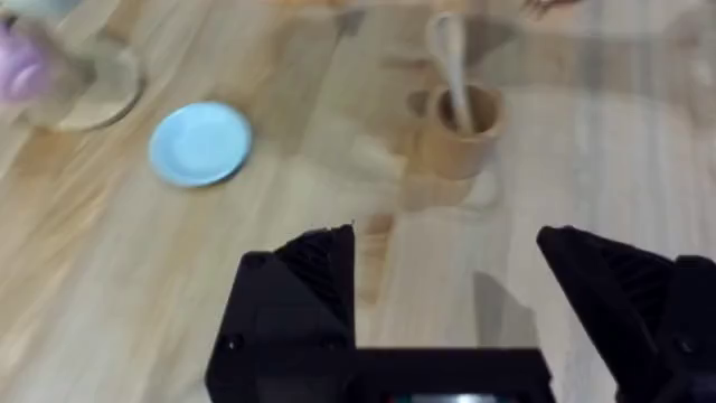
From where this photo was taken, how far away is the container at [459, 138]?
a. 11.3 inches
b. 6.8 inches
a
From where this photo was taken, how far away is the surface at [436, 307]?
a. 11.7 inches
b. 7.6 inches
a
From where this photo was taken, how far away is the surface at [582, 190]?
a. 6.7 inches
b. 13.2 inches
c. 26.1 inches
b
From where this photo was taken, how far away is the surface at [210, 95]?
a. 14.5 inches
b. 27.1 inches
a
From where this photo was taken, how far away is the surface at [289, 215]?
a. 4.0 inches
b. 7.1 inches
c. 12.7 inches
c
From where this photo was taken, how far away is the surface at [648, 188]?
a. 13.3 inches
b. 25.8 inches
a
